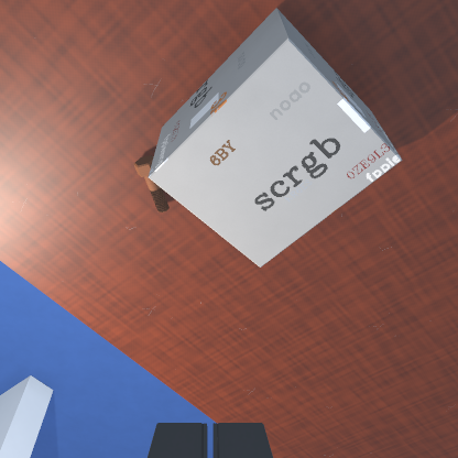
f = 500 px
Operator: Estimate how much forward motion is left before the fingertips draw level with the box at pixel (270, 143).
A) 0.428 meters
B) 0.211 meters
Robot: B
Operator: Estimate how much forward motion is left before the fingertips draw level with the bolt at pixel (154, 189).
A) 0.514 meters
B) 0.083 meters
C) 0.153 meters
D) 0.280 meters
Robot: D
Operator: Estimate how much forward motion is left before the fingertips draw level with the spot at pixel (297, 119).
A) 0.767 meters
B) 0.402 meters
C) 0.210 meters
D) 1.466 meters
Robot: C
Operator: Estimate how much forward motion is left before the fingertips draw level with the spot at pixel (424, 331).
A) 0.285 meters
B) 0.408 meters
Robot: A
Operator: Would the gripper have to move left or right to meet the box at pixel (270, 143)?
A) left
B) right
Robot: B
Operator: pointing line of jaws within 0.02 meters of the spot at pixel (297, 119)
A) No
B) Yes
Robot: A
